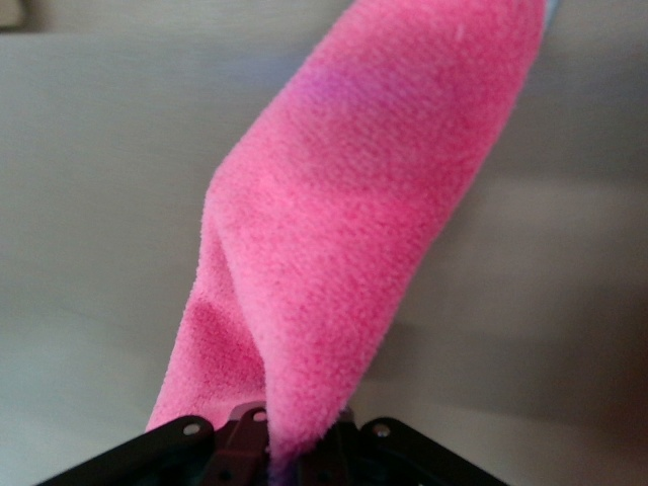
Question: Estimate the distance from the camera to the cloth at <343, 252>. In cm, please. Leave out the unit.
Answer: 11.6

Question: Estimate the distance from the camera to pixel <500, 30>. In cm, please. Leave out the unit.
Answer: 10.2

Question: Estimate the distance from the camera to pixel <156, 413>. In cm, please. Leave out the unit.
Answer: 14.8

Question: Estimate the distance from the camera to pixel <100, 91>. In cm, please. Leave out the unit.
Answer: 13.9

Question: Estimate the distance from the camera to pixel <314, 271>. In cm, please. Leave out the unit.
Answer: 11.6

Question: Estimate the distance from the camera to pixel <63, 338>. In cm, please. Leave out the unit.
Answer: 21.3

